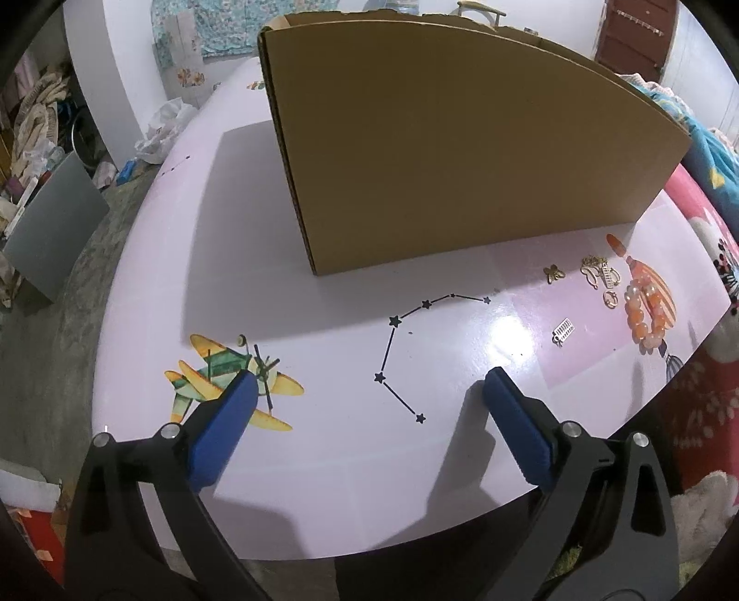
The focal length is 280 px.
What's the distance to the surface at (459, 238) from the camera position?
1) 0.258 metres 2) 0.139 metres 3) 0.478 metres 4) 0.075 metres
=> 2
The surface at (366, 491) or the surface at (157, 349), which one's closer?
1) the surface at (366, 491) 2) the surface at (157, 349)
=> 1
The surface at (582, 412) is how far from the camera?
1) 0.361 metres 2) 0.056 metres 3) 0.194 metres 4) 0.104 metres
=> 4
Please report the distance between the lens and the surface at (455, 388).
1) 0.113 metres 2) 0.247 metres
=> 1
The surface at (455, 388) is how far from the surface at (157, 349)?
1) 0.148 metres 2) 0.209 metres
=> 1
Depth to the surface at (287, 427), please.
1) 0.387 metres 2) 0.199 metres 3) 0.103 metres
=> 3
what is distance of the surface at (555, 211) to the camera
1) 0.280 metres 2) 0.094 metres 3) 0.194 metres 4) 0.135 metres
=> 4
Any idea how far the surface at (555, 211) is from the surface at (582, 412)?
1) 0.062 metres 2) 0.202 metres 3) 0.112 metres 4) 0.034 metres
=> 3
